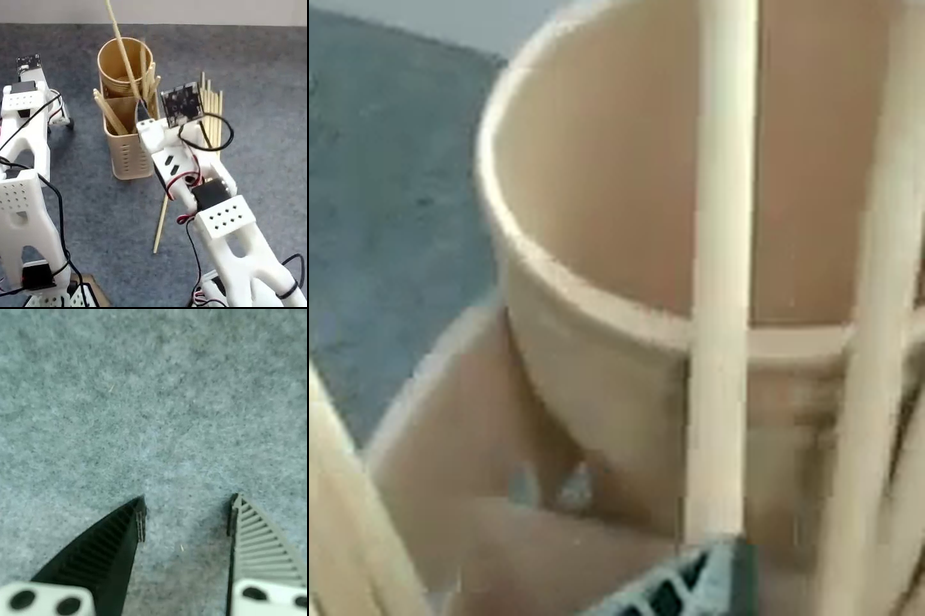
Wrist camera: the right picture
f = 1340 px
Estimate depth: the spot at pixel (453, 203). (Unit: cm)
44.1 centimeters
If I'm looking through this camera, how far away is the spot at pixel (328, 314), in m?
0.405 meters
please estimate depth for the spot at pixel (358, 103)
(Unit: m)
0.487 meters
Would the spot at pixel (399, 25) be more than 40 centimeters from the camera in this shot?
yes
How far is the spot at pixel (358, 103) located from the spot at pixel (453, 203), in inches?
2.7 inches
